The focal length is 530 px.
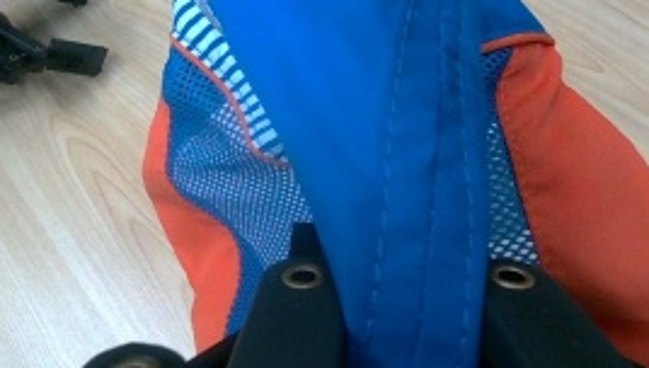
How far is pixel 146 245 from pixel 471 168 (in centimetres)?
28.4

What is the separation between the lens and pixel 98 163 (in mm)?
360

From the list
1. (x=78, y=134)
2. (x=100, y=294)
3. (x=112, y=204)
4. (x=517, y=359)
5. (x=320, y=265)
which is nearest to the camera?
(x=517, y=359)

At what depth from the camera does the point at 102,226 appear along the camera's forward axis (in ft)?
1.10

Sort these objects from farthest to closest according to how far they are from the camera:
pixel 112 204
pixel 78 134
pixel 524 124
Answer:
pixel 78 134 → pixel 112 204 → pixel 524 124

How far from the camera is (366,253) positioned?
7.6 cm

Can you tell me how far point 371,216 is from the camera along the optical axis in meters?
0.08

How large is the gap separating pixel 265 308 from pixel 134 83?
35.7cm

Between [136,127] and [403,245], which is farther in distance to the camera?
[136,127]

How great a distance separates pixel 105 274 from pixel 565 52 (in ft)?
1.08

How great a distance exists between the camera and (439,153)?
0.08 m

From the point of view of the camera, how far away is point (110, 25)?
419mm

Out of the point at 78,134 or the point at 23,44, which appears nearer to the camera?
the point at 23,44

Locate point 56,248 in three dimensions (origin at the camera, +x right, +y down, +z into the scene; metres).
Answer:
(-0.170, 0.041, 0.333)

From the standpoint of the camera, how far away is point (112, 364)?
0.200 feet

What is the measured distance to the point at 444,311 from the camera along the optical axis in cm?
7.1

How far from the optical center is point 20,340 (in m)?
0.31

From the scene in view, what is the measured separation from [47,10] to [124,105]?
0.14 m

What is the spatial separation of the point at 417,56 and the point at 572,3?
342mm

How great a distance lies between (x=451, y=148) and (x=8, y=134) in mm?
393

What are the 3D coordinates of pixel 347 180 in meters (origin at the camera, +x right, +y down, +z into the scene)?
(0.004, -0.001, 0.082)

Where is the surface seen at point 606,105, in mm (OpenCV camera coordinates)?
(177, -50, 329)

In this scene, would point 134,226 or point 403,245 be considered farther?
point 134,226
